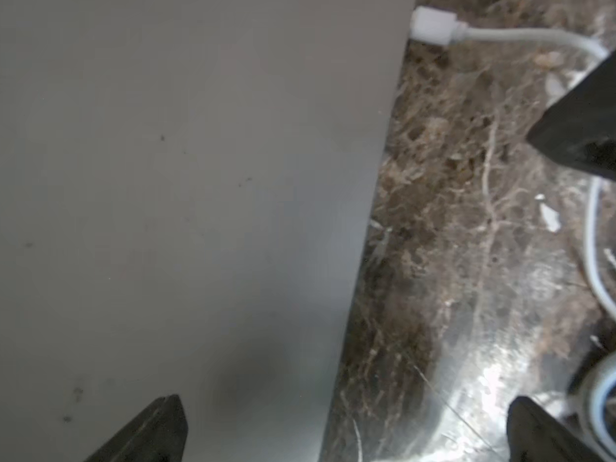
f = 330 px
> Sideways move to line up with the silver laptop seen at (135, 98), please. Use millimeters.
74 to the left
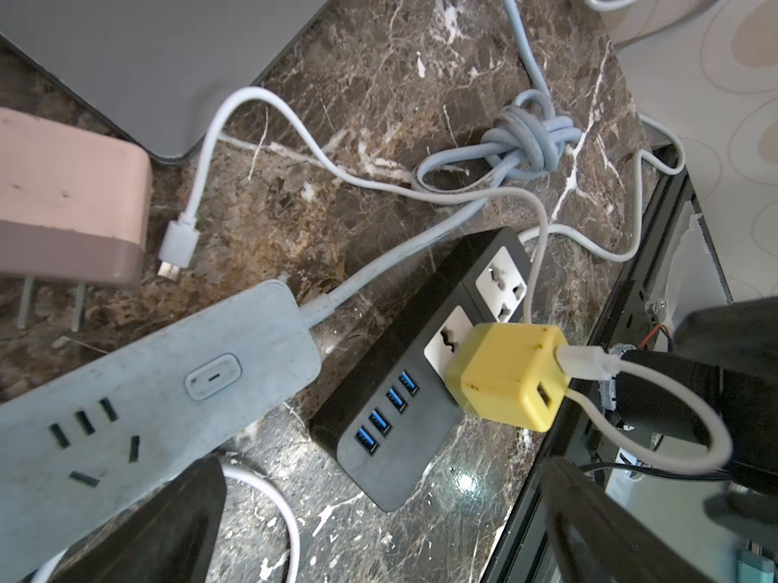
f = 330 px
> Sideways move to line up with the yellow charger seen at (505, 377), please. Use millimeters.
54 to the right
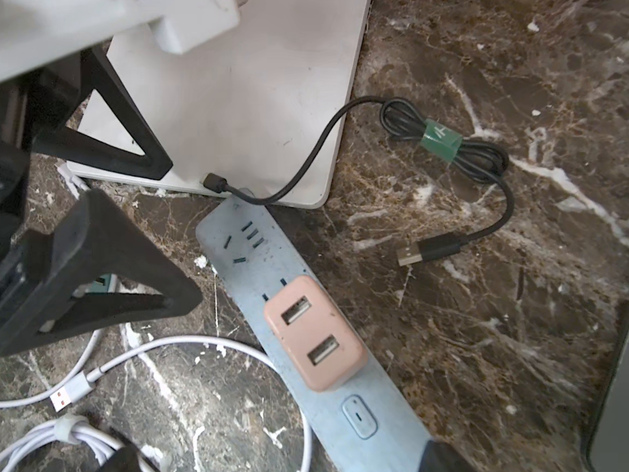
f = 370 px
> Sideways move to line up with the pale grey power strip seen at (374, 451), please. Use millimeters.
41 to the right
